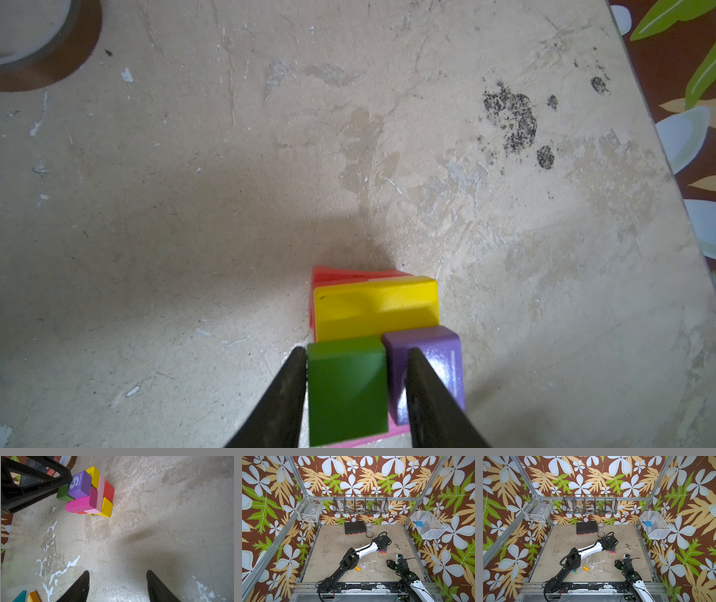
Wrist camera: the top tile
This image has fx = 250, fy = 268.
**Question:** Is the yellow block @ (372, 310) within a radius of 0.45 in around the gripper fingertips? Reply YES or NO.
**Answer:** NO.

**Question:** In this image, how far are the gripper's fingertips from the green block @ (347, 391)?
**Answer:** 8 mm.

